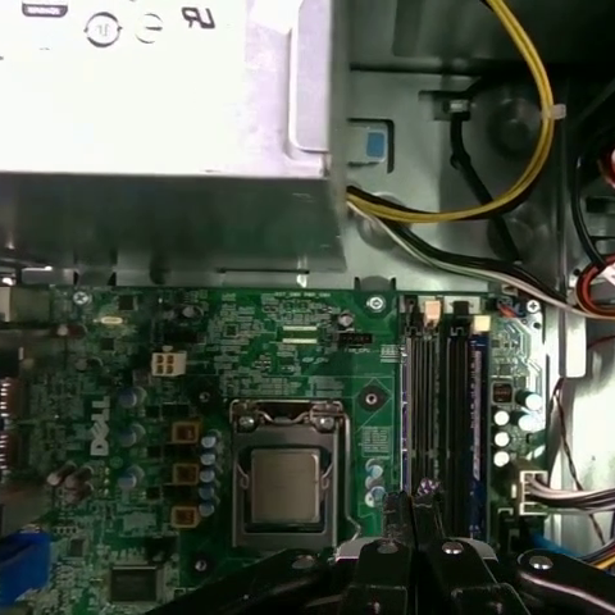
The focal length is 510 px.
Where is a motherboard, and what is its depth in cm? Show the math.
Position in the image: (205, 429)
Edge pixels: (20, 450), (541, 455)
Apparent size = √((541 − 20)² + (455 − 450)²) = 521 px
Physical size ≈ 23.3 cm
Distance = focal length × physical size / apparent size = 510 × 23.3 / 521 = 22.8 cm
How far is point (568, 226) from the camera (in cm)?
24.4
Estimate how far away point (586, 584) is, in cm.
9.2
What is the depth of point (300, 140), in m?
0.091
